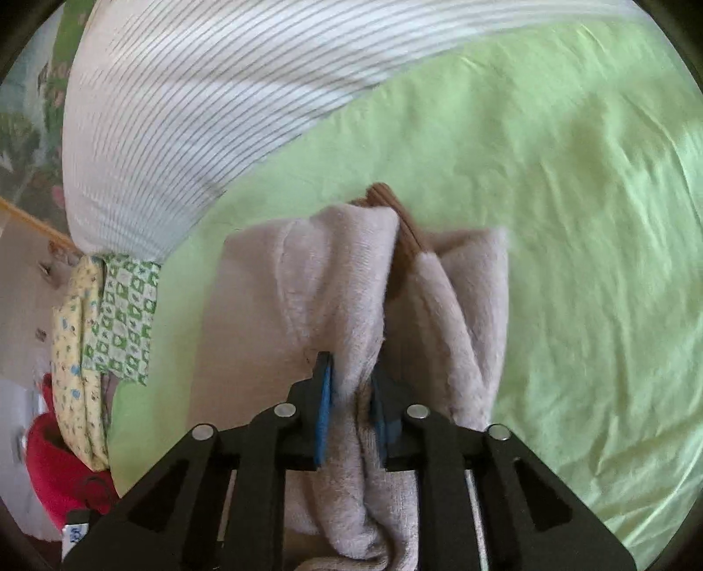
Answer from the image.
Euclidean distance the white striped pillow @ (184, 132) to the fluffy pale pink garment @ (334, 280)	11.3 inches.
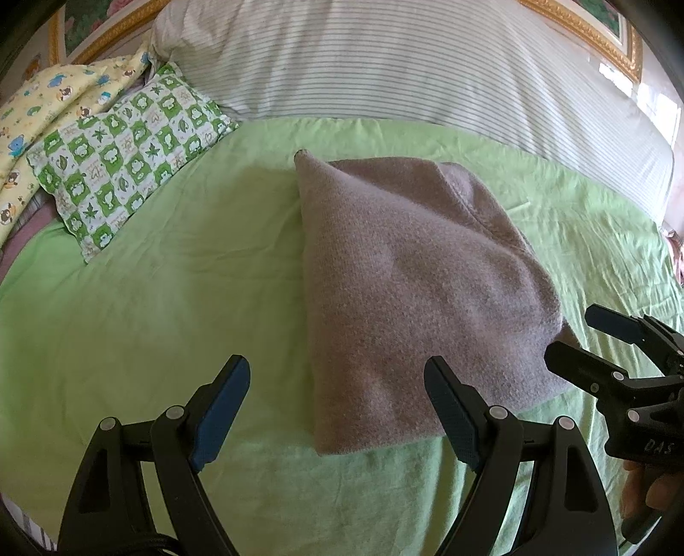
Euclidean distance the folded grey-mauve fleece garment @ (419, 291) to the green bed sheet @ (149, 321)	9.5 inches.
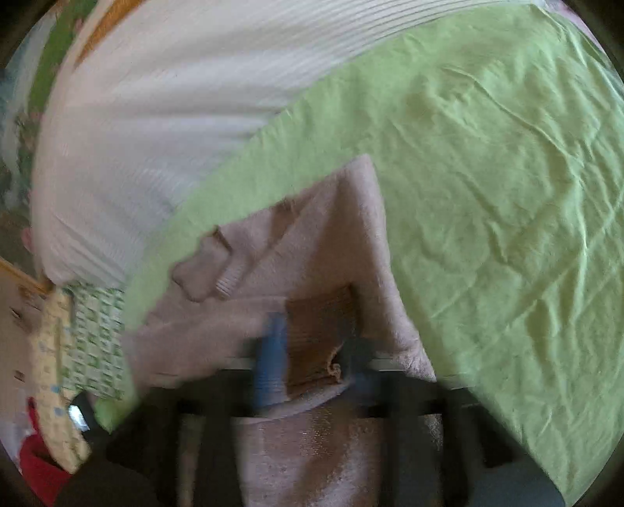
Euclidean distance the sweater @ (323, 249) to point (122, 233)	17.0 inches.
